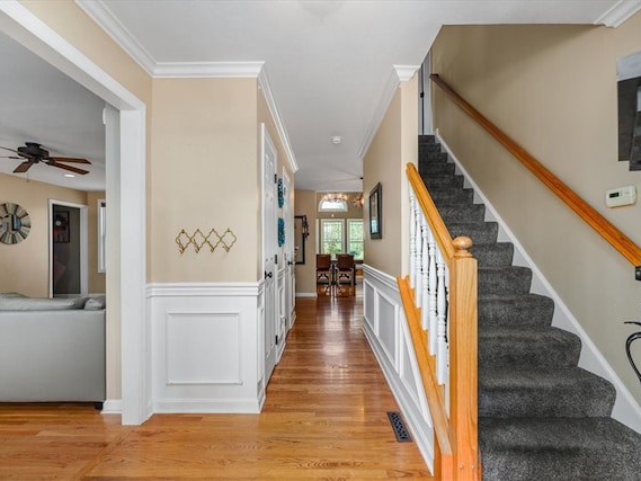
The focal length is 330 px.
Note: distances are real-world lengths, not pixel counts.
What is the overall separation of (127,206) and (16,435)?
64.2 inches

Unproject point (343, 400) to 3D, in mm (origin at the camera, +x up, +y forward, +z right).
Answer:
(-1234, 2543, 173)

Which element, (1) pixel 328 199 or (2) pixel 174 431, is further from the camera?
(1) pixel 328 199

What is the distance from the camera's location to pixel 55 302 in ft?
8.47

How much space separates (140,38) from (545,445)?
3134mm

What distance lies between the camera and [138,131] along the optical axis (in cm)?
222

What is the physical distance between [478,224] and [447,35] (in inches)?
115

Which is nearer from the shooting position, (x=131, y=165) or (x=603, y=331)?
(x=603, y=331)

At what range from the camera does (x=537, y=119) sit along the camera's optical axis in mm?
2411

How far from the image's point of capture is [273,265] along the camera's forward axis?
3.27m

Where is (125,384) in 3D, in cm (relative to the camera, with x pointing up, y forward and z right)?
(-96, 220, -130)

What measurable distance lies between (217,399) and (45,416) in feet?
4.07

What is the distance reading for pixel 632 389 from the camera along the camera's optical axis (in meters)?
1.69

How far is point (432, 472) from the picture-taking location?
1751 mm

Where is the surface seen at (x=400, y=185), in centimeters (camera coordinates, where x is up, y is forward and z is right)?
(41, 246, 60)

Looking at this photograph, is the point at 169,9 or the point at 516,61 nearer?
the point at 169,9

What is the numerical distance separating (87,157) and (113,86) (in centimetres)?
362

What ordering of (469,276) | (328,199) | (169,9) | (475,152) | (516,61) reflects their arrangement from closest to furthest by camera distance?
(469,276)
(169,9)
(516,61)
(475,152)
(328,199)

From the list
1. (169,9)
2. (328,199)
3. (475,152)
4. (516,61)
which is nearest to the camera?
(169,9)

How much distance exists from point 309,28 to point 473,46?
7.98ft

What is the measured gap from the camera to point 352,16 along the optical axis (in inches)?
71.8

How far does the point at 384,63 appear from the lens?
2.33 m

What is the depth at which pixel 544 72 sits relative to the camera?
2.33 meters
